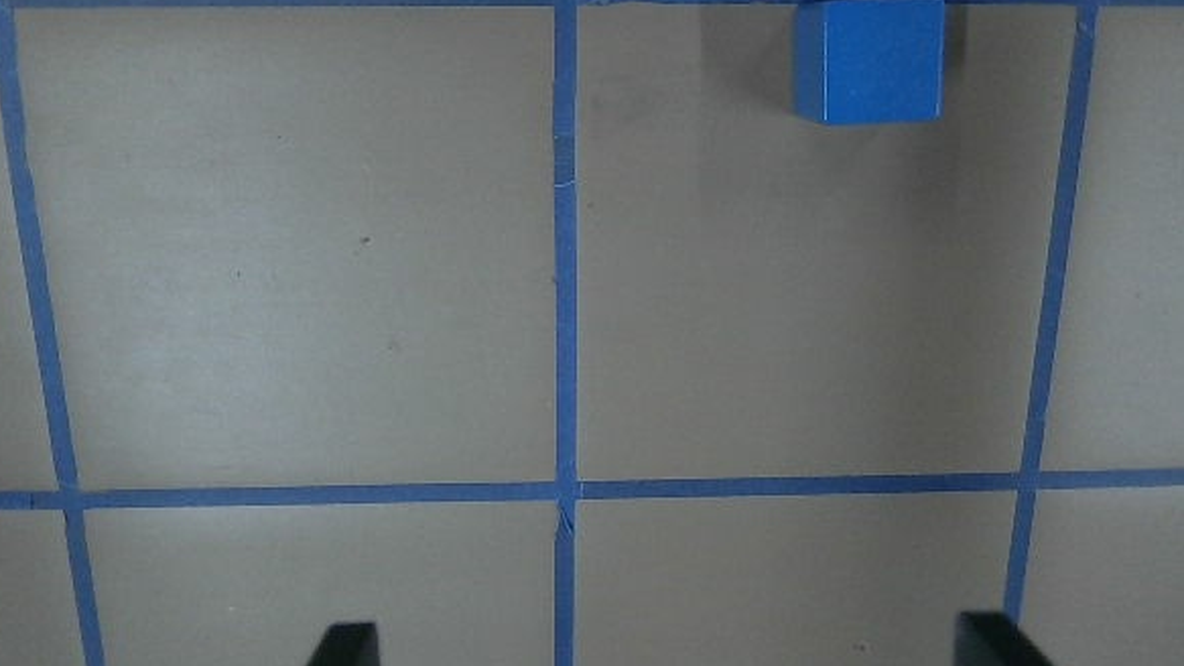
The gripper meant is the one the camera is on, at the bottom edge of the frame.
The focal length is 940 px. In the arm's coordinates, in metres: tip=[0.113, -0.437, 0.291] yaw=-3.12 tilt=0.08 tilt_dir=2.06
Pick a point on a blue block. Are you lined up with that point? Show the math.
Blue block: at (868, 53)
Going straight down, the gripper lands at: (593, 304)
Gap right in the picture ~ 0.111 m
Gap up in the picture ~ 0.111 m
Picture right, in the arm's axes = (cos(yaw), sin(yaw)) = (cos(-3.12), sin(-3.12)) = (-1.000, -0.022)
Picture up, in the arm's axes = (-sin(yaw), cos(yaw)) = (0.022, -1.000)
Move = gap right * picture right + gap up * picture up = 0.111 * (-1.000, -0.022) + 0.111 * (0.022, -1.000) = (-0.109, -0.113) m
Goal = tip + move = (0.113, -0.437) + (-0.109, -0.113) = (0.004, -0.550) m
Length of the move = sqrt((-0.109)**2 + (-0.113)**2) = 0.157 m
Lined up (within 0.02 m)? 0.157 >= 0.02, so no
